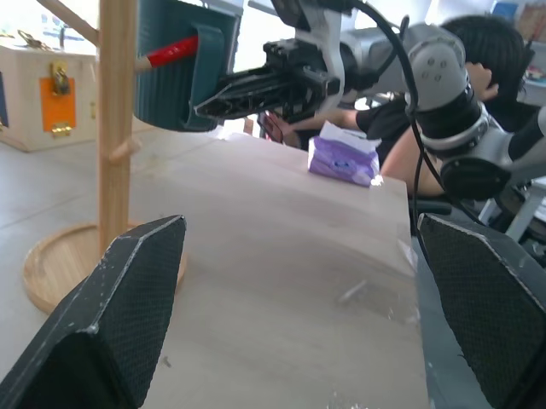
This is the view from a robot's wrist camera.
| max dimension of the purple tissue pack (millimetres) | 132 |
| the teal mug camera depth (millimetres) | 236 |
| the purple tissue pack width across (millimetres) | 88 |
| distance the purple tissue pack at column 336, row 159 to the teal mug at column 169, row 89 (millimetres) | 416 |
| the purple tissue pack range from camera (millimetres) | 607 |
